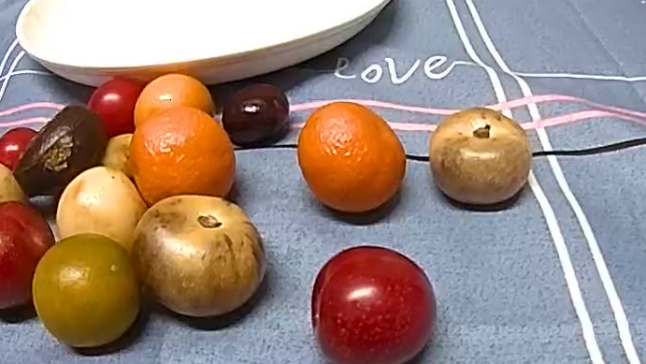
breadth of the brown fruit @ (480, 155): 4.1 cm.
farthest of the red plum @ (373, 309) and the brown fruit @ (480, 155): The brown fruit.
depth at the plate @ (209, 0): 37.1 cm.
